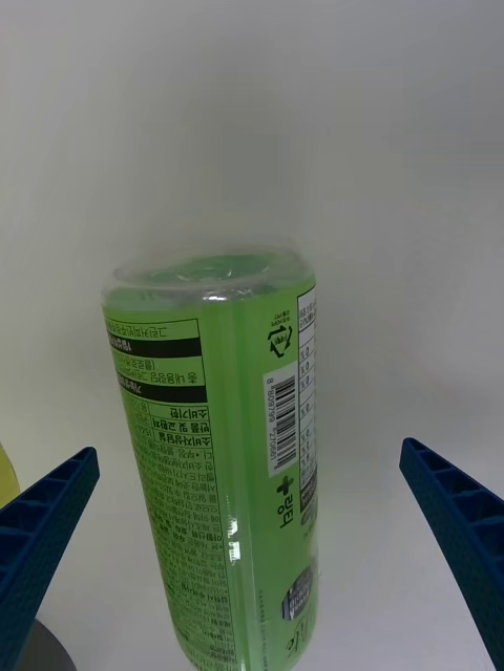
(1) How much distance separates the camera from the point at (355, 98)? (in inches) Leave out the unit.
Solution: 4.7
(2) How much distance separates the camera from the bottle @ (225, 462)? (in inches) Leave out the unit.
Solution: 4.4
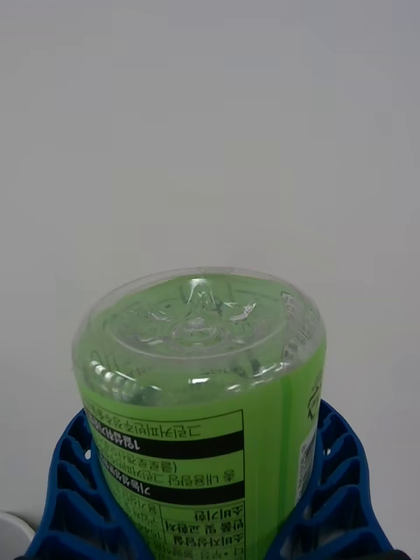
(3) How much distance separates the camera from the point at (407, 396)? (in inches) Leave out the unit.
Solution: 10.0
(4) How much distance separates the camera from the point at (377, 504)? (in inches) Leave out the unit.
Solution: 11.5
